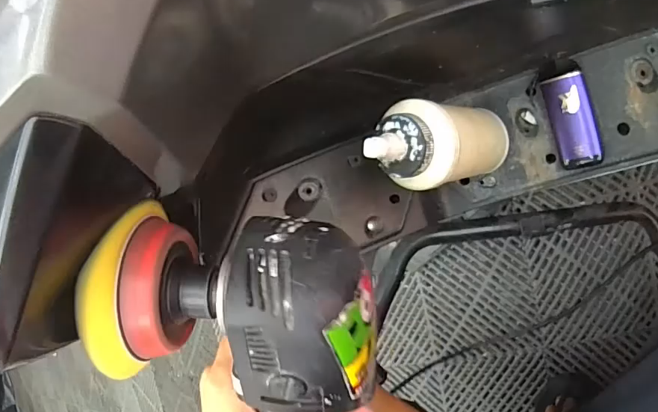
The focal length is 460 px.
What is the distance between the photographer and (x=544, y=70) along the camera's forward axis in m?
0.36

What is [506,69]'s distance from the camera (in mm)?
364

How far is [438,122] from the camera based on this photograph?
0.989 ft

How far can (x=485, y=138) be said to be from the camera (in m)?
0.36

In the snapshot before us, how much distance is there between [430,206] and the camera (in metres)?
0.44

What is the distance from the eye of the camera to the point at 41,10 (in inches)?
4.31

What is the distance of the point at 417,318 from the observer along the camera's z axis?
2.586 feet

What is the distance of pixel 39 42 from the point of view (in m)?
0.11

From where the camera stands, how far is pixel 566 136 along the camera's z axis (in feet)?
1.21

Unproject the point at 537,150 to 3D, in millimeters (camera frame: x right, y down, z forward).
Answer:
(195, -53, 393)
